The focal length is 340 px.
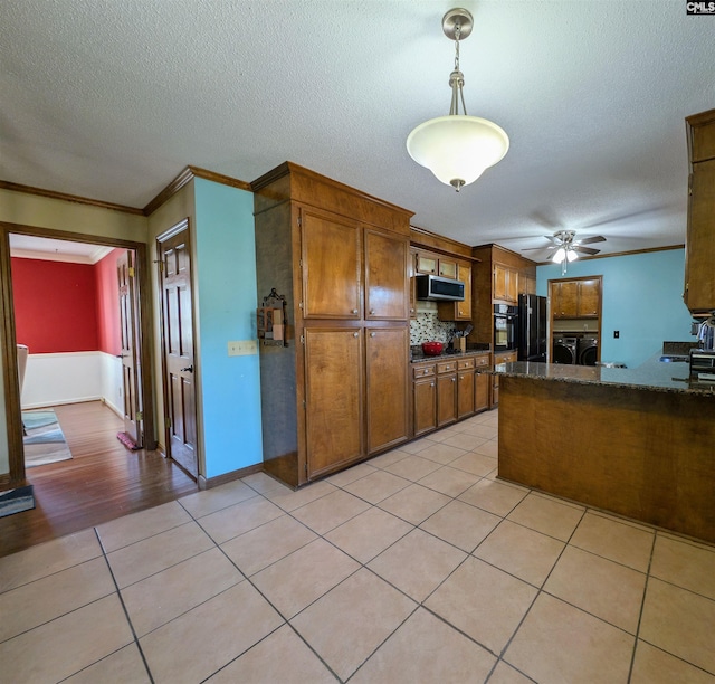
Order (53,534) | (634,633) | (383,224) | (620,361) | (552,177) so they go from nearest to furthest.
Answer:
(634,633) < (53,534) < (552,177) < (383,224) < (620,361)

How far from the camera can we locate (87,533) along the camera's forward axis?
2.10 meters

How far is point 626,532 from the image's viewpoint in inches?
80.3

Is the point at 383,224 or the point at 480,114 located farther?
the point at 383,224

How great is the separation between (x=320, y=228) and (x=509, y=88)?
4.82ft

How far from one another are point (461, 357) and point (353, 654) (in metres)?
3.46

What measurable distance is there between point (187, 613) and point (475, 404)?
395 cm

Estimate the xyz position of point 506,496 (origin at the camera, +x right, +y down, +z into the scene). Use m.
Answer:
(1.09, 1.13, 2.48)

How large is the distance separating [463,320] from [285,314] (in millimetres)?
3089

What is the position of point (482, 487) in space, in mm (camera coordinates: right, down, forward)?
(955, 1118, 2609)

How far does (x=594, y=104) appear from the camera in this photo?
5.86 ft

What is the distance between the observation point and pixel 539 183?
279cm

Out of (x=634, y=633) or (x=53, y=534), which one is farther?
(x=53, y=534)

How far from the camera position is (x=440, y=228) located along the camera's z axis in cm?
405

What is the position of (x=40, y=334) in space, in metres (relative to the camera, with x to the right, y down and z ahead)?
(-5.12, -0.12, 5.50)

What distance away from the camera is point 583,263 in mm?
5828

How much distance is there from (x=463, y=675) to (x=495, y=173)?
290 centimetres

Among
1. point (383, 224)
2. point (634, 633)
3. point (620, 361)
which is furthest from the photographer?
point (620, 361)

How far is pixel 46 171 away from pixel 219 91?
1.75m

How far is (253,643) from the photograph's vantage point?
136 centimetres

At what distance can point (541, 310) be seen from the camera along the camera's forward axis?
590 centimetres

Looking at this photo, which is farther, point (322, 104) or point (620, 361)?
point (620, 361)

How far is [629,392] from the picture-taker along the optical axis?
2.17 metres
